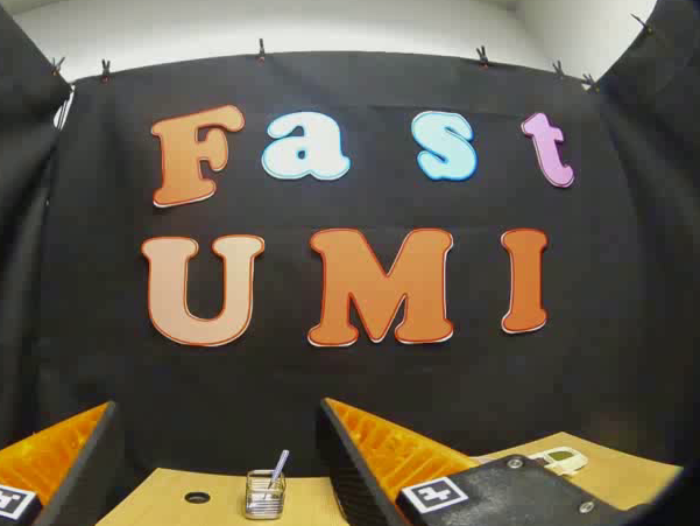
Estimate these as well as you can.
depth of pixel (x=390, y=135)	104.8cm
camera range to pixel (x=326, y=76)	108.0cm
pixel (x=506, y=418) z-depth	92.9cm
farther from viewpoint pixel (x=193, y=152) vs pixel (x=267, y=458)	pixel (x=193, y=152)
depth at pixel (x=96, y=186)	86.8cm
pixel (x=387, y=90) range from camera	109.8cm
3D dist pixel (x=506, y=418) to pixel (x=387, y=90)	114.4cm
